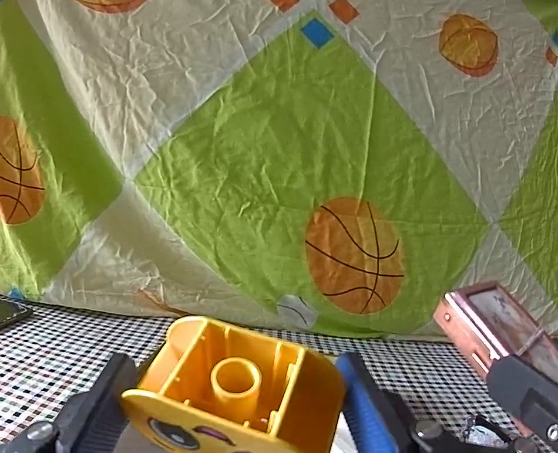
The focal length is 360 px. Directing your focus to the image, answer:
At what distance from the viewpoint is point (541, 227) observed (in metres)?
0.53

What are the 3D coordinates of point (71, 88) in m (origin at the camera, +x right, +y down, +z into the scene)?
(-0.290, -0.210, 0.429)

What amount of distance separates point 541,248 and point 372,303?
363 mm

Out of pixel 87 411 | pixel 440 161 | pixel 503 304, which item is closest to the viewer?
pixel 87 411

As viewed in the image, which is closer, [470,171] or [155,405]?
[155,405]

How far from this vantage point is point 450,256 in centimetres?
50.7

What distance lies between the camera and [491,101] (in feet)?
1.65

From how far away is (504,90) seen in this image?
1.657ft

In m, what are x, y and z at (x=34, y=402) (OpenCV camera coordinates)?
(-0.212, 0.151, 0.233)

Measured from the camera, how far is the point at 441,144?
492 millimetres

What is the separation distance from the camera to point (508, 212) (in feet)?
1.70

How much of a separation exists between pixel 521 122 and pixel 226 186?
52.1cm

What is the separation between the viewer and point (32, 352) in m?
0.31

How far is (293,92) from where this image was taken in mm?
458

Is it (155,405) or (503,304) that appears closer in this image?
(155,405)

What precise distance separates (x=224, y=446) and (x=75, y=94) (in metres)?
0.51

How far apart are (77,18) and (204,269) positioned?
42.5 centimetres
